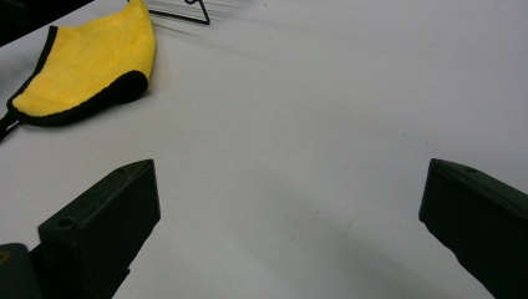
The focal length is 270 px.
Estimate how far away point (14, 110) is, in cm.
27.8
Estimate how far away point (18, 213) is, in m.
0.20
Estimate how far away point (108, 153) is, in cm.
22.7
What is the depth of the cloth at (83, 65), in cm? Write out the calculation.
True size ~ 16.0 cm
Edge pixels: (20, 87), (155, 42)
Apparent size = sqrt((155 - 20)**2 + (87 - 42)**2) = 142 px
Depth = focal length * true size / apparent size = 270 * 16.0 / 142 = 30.4 cm
